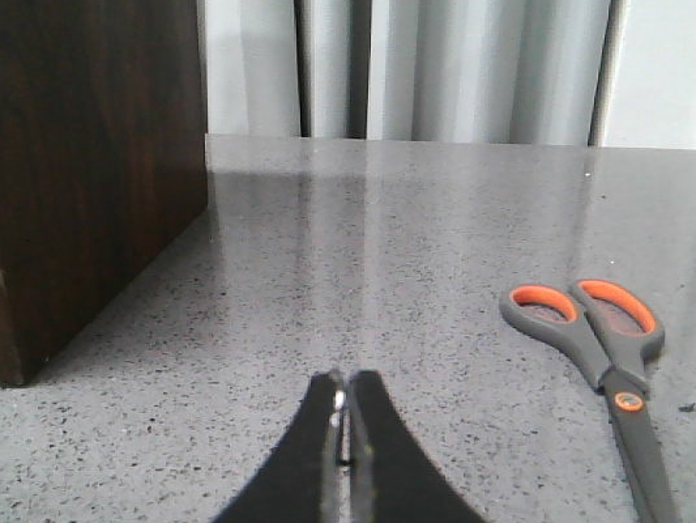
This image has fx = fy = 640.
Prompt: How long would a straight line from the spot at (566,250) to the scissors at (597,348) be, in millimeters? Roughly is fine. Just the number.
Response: 149

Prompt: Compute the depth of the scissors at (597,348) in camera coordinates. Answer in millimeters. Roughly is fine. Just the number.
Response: 306

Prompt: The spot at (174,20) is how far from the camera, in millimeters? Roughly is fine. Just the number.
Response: 410

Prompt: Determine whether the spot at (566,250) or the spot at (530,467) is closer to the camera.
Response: spot at (530,467)

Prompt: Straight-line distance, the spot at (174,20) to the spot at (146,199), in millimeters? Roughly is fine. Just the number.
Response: 119

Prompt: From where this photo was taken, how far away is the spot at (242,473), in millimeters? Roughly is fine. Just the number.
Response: 240

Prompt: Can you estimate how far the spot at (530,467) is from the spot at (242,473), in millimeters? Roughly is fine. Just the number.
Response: 108

